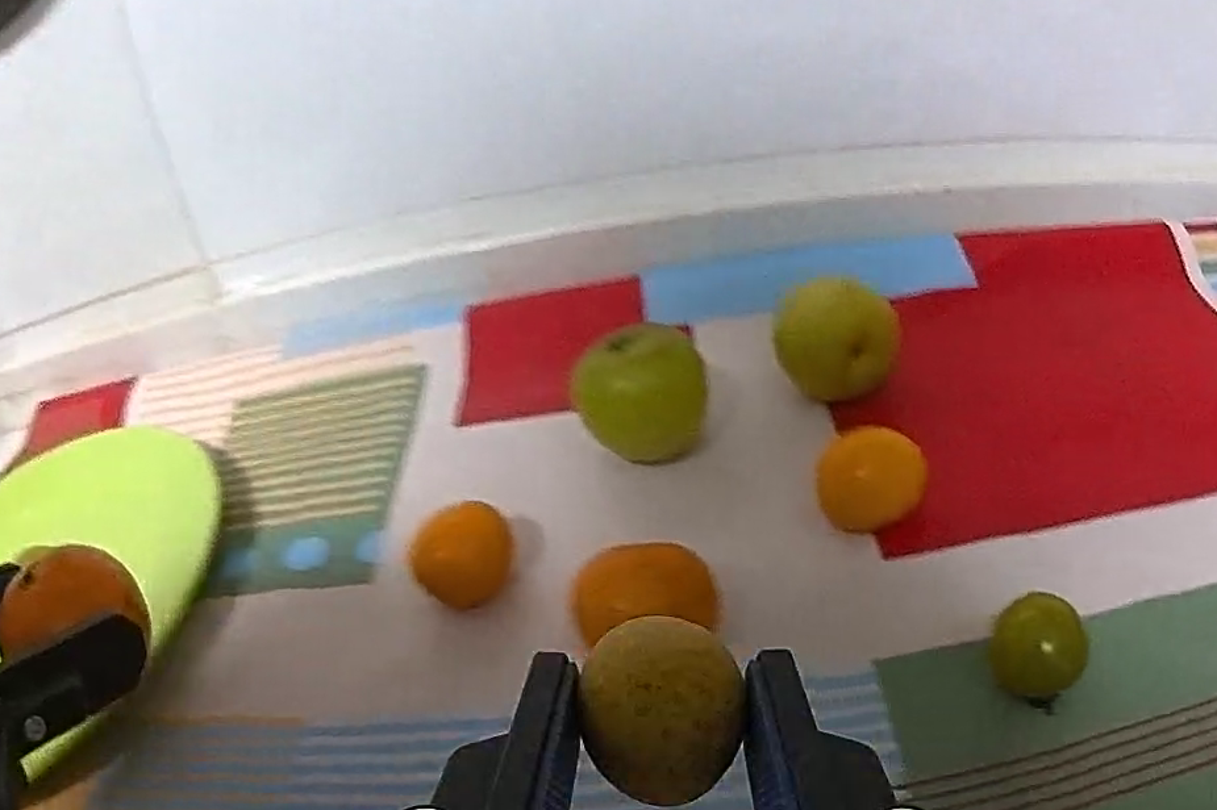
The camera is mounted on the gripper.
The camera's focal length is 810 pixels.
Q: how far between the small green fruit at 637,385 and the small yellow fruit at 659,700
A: 18 cm
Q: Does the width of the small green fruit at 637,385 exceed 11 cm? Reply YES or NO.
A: NO
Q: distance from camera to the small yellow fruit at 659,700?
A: 10 cm
